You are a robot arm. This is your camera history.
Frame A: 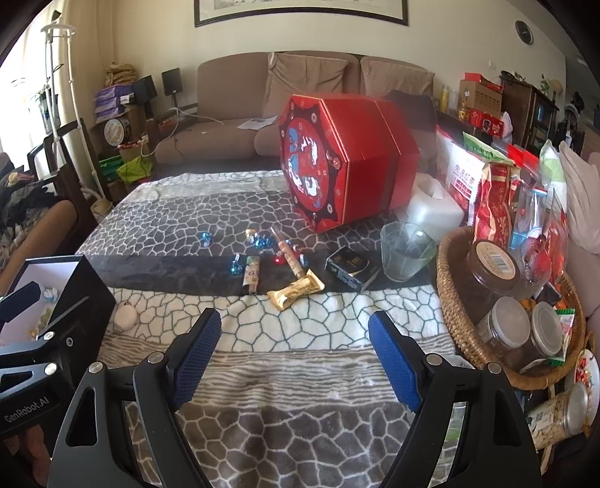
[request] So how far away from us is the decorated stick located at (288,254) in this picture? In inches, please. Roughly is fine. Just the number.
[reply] 15
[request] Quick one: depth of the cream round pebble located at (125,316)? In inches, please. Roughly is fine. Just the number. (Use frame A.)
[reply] 12
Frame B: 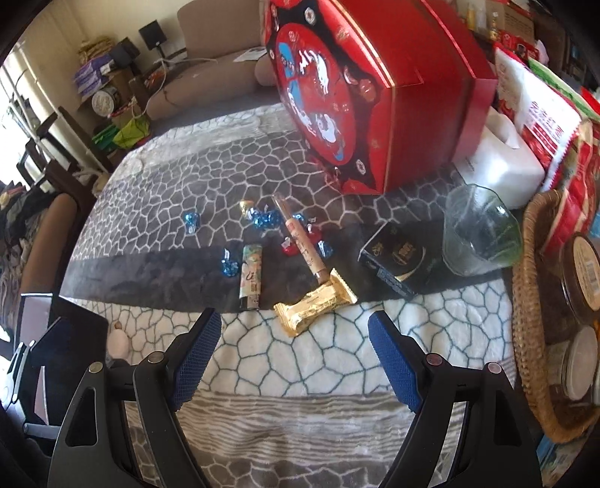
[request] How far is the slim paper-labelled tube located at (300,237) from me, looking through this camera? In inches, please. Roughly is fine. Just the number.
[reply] 10
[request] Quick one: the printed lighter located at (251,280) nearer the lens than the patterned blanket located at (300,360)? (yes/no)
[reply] no
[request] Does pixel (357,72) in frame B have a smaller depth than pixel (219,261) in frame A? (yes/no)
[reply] yes
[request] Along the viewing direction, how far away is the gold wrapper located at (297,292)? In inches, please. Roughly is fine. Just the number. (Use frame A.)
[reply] 13
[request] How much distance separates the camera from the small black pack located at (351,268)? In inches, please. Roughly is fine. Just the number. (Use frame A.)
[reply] 14
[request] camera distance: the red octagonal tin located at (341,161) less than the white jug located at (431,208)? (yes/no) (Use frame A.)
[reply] yes
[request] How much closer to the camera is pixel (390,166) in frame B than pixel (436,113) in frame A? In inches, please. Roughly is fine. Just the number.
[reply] 44
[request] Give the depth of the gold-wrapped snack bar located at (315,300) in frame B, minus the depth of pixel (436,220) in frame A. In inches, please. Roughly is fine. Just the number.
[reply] -6
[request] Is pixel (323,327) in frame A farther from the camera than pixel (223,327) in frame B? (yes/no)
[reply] yes
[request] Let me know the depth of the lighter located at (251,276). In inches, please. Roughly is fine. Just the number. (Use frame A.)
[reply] 14
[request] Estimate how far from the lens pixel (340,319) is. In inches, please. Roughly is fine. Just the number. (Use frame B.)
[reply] 9
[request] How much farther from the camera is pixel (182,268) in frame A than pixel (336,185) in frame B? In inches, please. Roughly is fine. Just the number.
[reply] 4
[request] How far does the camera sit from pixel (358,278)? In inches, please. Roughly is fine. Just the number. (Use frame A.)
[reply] 13
